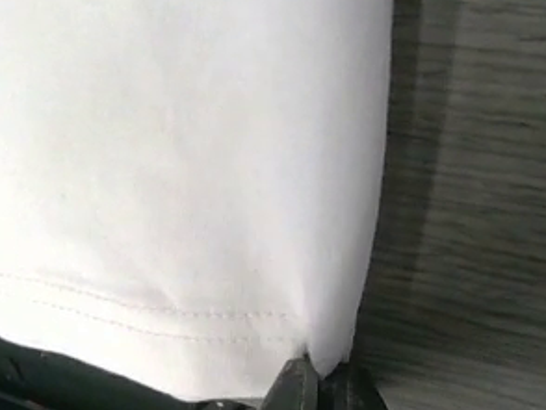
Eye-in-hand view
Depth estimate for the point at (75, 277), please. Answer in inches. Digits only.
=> 6.3
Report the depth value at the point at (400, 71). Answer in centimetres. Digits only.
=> 12.0
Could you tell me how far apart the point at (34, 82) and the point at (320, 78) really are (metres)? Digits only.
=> 0.058
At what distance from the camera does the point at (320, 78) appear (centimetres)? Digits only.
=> 11.9
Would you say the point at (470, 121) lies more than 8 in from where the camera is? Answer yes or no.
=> No.
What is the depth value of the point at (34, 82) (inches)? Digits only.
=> 5.7
